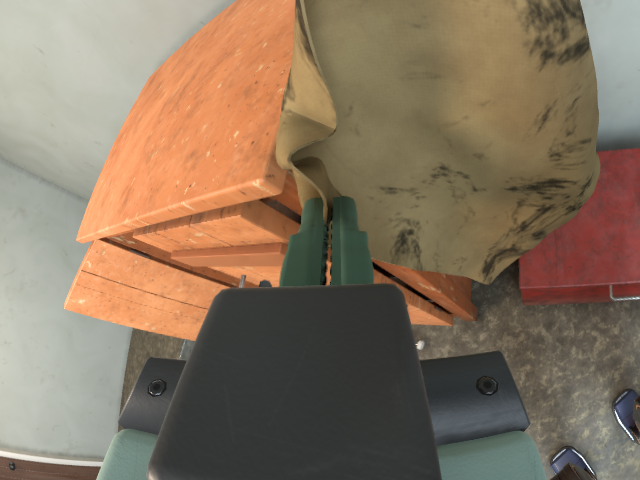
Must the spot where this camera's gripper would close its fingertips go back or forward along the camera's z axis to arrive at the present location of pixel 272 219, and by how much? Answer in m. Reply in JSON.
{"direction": "forward", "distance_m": 0.173}

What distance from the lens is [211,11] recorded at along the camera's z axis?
25.59 inches

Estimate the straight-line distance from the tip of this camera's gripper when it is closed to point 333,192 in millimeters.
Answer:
11

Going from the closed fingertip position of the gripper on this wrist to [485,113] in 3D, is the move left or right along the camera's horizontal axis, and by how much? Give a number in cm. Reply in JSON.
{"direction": "right", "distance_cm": 8.5}

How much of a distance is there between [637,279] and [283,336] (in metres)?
0.91

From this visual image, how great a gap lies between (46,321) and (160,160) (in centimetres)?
254.7

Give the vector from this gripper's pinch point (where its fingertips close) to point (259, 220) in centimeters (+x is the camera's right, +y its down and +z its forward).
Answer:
(-6.7, -0.5, 15.8)

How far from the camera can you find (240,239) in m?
0.38

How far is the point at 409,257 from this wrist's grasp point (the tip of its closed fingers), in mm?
123

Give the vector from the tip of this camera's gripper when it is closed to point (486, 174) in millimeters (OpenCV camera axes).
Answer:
(107, -30, 29)

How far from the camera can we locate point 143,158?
47.1 cm

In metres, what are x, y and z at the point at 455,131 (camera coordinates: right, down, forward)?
(0.080, -0.064, 0.173)

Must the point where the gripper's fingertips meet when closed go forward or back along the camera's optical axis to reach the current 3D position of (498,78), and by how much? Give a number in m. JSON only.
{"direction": "back", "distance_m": 0.041}

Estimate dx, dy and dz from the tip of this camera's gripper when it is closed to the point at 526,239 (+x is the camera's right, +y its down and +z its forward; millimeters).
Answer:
(195, 14, 104)

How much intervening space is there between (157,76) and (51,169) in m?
1.77

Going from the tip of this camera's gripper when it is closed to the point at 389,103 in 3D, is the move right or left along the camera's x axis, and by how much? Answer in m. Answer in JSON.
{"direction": "right", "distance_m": 0.035}

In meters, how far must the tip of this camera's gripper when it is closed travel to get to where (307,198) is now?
0.02

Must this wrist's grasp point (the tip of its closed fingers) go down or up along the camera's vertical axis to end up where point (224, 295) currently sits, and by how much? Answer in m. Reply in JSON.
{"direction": "down", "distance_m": 0.024}

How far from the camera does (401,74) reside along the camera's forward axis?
15.4 cm

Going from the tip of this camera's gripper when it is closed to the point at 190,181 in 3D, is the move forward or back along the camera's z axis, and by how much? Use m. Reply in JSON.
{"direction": "forward", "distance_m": 0.145}
